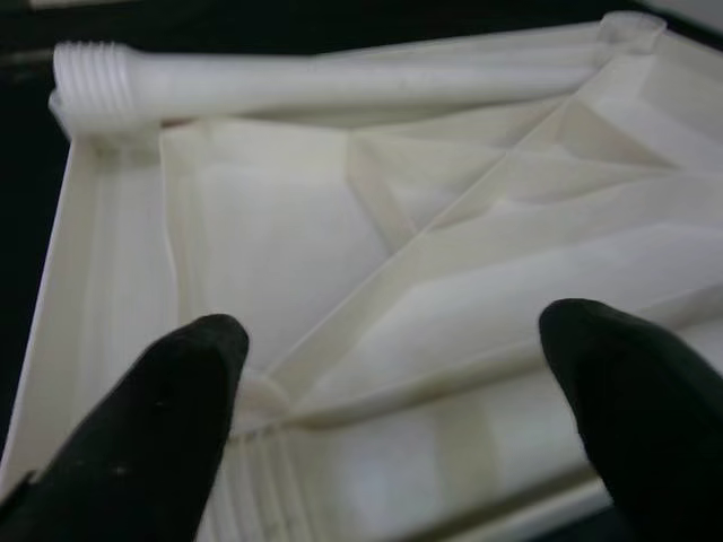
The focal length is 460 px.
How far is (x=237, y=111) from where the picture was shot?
0.278 m

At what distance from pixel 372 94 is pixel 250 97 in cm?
7.6

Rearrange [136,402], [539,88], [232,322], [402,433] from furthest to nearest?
[539,88] → [402,433] → [232,322] → [136,402]

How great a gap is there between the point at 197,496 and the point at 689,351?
79 millimetres

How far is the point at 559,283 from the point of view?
0.210 m

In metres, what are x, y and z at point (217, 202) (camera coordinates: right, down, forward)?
(-0.085, -0.038, 0.260)

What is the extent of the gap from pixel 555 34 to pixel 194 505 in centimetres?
43.9

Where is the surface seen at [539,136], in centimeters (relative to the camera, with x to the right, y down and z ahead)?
(10.7, -8.5, 29.2)

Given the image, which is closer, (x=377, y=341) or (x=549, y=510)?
(x=549, y=510)

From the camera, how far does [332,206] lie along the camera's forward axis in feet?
0.844

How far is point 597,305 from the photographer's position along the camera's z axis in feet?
0.295

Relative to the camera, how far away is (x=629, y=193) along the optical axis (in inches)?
9.56

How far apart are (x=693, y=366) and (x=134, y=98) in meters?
0.273

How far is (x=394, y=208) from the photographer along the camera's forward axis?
245mm

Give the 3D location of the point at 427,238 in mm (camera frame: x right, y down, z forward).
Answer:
(28, -15, 219)

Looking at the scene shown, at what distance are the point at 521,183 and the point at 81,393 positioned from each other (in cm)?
22.7

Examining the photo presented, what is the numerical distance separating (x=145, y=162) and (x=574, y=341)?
28.0 cm

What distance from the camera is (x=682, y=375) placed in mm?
66

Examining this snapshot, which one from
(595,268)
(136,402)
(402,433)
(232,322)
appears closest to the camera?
(136,402)

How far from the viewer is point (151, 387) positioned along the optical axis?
6.8cm

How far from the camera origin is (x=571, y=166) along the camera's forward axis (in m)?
0.259

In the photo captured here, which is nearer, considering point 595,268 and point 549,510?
point 549,510

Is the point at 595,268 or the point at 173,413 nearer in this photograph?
the point at 173,413
